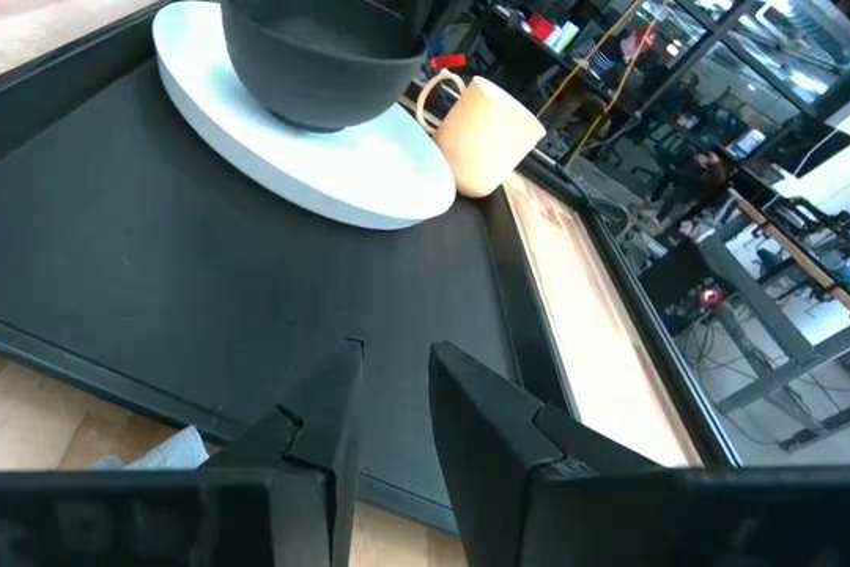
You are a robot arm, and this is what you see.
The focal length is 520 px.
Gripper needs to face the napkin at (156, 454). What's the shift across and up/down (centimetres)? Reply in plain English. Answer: Shift it 7.4 cm left and 5.3 cm down.
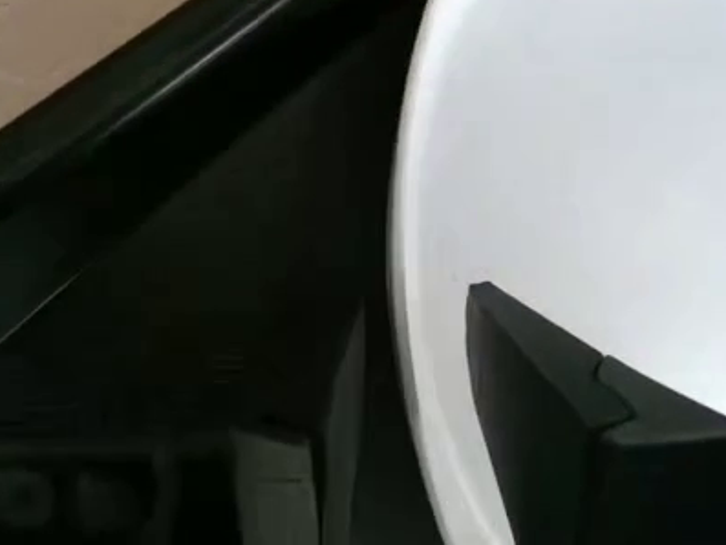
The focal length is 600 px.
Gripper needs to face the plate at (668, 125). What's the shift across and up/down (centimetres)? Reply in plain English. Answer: Shift it 7.3 cm right and 2.0 cm up.
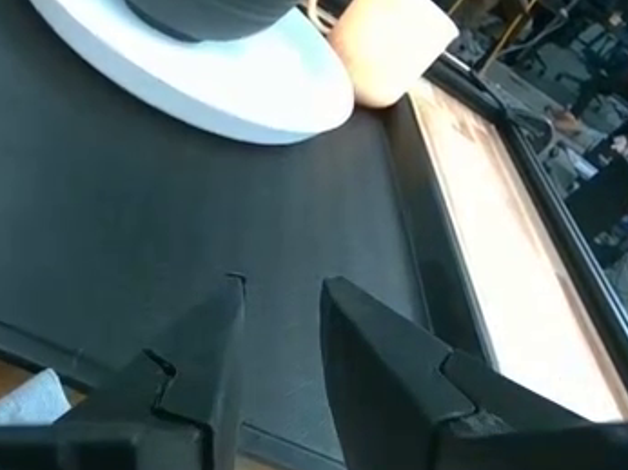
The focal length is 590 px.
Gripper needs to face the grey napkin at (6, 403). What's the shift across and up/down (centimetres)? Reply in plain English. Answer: Shift it 7.4 cm left and 5.2 cm down.
